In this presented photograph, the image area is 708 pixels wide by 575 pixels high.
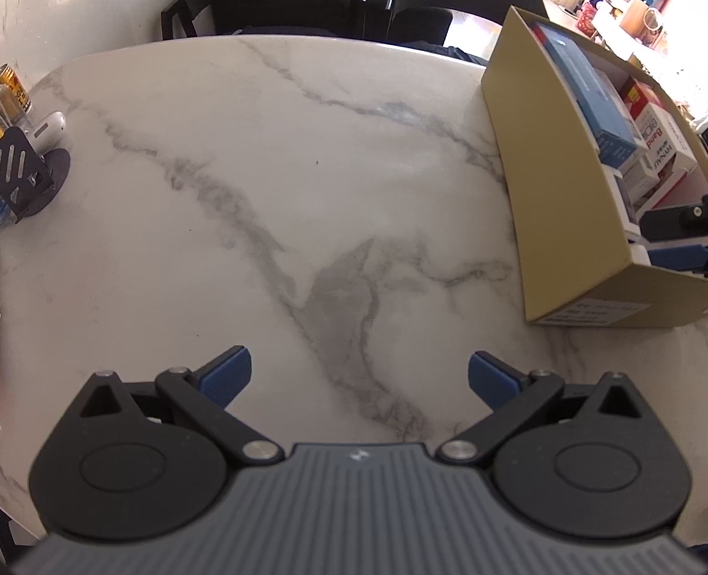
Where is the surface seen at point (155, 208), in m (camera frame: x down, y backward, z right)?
(-0.062, -0.236, -0.161)

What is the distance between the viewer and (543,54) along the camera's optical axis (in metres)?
0.189

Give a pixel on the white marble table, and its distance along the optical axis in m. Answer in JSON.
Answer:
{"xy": [275, 172], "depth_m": 0.257}

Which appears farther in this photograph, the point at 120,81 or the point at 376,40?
the point at 376,40

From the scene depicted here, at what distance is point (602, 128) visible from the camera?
17.4cm

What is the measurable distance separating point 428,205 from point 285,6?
3.159 feet

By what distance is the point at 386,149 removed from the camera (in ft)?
0.907

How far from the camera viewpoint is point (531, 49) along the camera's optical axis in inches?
8.06

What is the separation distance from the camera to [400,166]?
271 mm

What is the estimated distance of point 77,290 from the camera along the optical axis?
0.206 m

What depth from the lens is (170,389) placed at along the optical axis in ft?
0.262

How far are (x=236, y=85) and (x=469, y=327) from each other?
1.040 ft

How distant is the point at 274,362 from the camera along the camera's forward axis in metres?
0.210

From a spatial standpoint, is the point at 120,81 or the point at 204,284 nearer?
the point at 204,284

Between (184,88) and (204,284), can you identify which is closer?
(204,284)

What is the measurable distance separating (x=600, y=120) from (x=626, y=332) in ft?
0.635

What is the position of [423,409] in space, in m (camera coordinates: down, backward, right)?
(0.080, -0.209, 0.045)

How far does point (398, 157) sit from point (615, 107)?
0.204m
